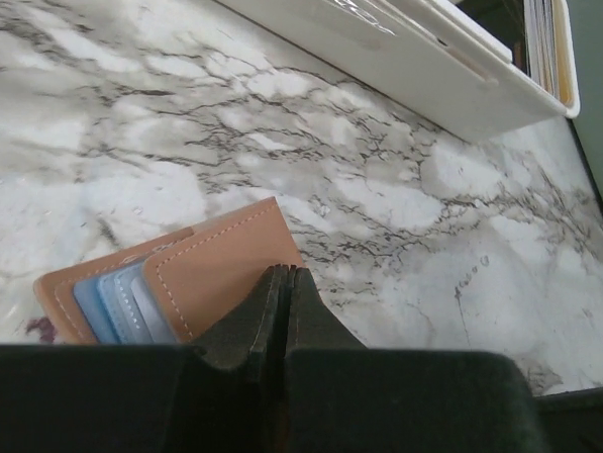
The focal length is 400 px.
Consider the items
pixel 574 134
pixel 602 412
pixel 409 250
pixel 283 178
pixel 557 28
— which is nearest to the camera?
pixel 602 412

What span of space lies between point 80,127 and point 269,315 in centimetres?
9.2

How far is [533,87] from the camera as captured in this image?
201mm

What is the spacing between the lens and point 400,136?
223 mm

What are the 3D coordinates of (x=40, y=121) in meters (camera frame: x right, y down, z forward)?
(-0.082, -0.033, 0.124)

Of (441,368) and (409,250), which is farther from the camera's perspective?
(409,250)

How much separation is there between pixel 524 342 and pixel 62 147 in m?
0.23

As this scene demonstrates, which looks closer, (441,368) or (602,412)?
(441,368)

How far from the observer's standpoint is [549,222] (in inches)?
10.53

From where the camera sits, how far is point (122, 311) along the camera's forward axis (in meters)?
0.10

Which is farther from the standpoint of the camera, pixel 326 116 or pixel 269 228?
pixel 326 116

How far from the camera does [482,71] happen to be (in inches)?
7.81

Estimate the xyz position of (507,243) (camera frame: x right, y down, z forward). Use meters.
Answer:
(0.123, 0.010, 0.233)

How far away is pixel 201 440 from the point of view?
0.05 metres

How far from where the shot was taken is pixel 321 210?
0.586 ft

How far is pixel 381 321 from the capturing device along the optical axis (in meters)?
0.17

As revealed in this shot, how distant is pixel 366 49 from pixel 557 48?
12.8 centimetres

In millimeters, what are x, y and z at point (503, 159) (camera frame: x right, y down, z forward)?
(139, -46, 270)

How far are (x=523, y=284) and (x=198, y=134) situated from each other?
193 millimetres

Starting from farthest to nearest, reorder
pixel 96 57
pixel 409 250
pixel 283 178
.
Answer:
pixel 409 250, pixel 283 178, pixel 96 57

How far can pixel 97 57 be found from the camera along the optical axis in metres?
0.14

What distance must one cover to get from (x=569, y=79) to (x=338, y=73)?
0.14m

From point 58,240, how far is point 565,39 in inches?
11.22
